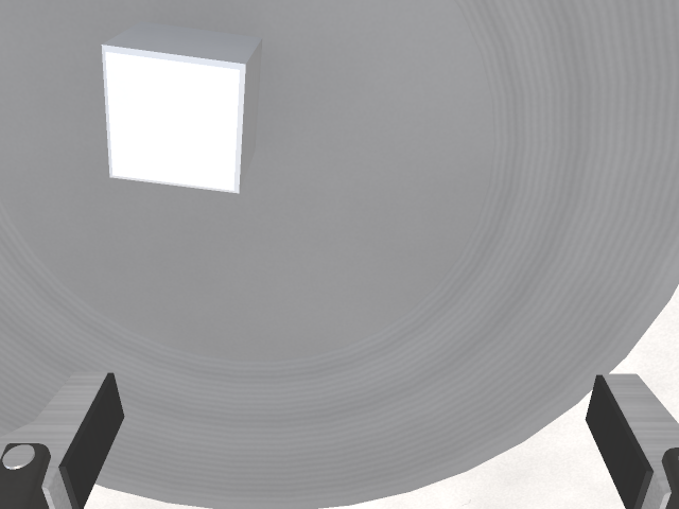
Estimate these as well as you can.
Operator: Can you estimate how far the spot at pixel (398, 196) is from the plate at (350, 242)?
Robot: ~1.6 cm
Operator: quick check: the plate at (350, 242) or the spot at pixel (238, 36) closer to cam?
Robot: the spot at pixel (238, 36)
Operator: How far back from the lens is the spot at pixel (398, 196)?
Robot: ~14.0 cm
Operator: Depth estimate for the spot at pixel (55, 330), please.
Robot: ~15.6 cm
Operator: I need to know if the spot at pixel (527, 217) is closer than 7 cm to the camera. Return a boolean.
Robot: false
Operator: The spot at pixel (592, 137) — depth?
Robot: ~12.5 cm
